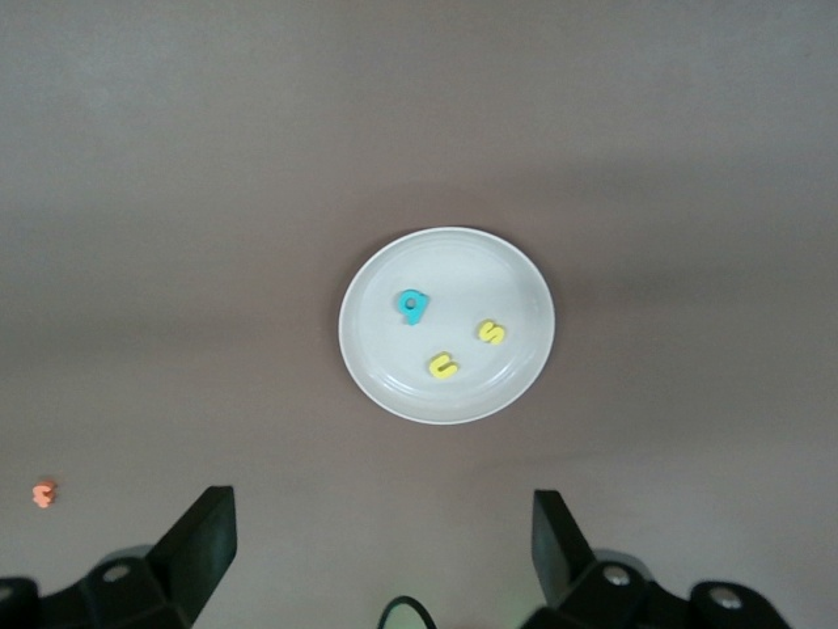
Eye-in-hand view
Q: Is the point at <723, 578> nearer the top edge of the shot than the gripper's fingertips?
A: no
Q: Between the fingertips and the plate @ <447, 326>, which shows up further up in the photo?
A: the plate @ <447, 326>
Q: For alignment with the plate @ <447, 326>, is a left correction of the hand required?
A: no
